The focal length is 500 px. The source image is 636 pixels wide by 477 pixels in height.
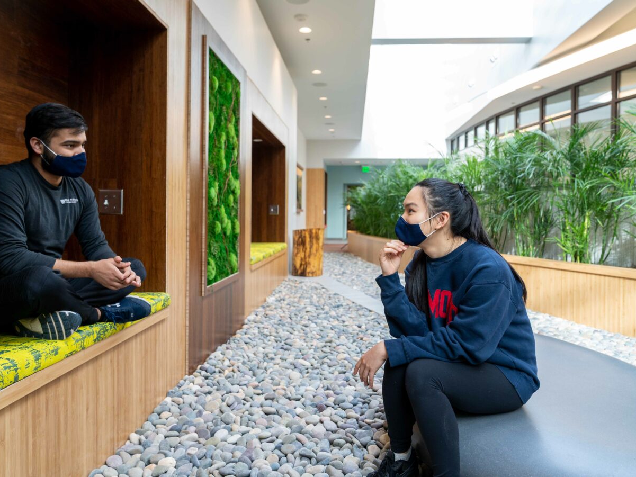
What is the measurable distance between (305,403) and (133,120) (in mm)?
1689

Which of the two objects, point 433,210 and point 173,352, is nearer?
point 433,210

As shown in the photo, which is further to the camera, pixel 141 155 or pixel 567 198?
pixel 567 198

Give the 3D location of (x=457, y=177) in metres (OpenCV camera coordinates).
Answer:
(1.95, -0.85, 6.97)

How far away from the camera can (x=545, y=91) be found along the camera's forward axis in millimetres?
10012

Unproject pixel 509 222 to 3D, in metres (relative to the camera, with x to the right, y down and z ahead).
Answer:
(2.21, -0.18, 5.78)

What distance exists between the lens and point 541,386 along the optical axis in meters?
1.79

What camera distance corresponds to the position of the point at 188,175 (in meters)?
2.86

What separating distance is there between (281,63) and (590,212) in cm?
440

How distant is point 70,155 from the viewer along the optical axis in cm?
183

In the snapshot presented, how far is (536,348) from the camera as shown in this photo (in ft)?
7.66

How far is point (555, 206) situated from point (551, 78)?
468 cm

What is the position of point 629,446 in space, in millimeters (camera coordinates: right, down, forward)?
(840, 559, 1354)

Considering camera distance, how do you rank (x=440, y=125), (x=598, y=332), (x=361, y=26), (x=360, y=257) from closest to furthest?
(x=598, y=332)
(x=361, y=26)
(x=360, y=257)
(x=440, y=125)

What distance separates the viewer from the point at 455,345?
154 cm

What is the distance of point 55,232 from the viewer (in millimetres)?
1920

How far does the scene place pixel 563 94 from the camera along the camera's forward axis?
9805 millimetres

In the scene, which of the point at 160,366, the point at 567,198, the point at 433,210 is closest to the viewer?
the point at 433,210

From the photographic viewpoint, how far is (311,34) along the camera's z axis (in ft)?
20.5

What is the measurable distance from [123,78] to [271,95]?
379 centimetres

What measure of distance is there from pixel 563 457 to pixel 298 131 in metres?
12.5

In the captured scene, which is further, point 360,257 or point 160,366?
point 360,257

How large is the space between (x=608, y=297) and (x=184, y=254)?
11.4 feet
